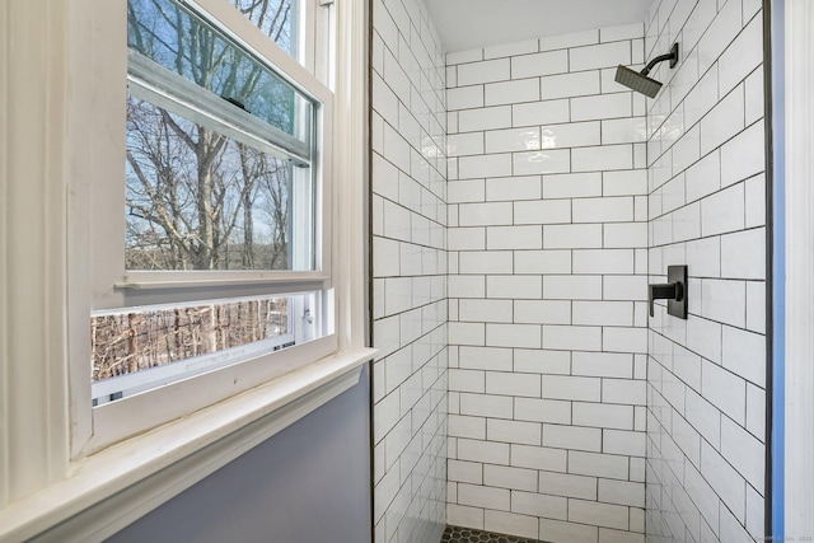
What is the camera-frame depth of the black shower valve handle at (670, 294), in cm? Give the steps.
Edges: (682, 264), (682, 319)
True span parallel to the image plane: about 17.1 cm
Span in pixels = 319 - 264 = 55 px
Focal length: about 390 px
Distance from the camera = focal length * true span / span in pixels = 390 * 17.1 / 55 = 121.3 cm
